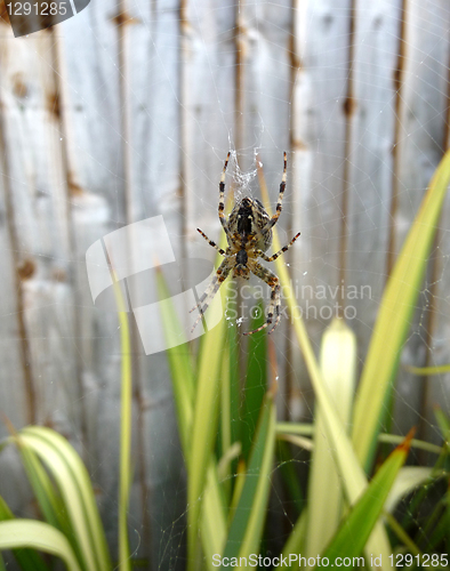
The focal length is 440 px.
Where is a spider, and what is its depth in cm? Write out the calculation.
Position in the image: (246, 249)
Edge pixels: (243, 334), (284, 153)
Apparent size = sqrt((284 - 243)^2 + (334 - 153)^2) = 186 px
True size: about 3.9 cm
Depth = focal length * true size / apparent size = 440 * 3.9 / 186 = 9.2 cm
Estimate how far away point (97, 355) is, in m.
0.090
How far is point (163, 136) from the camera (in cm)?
8.7
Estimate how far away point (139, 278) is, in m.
0.090
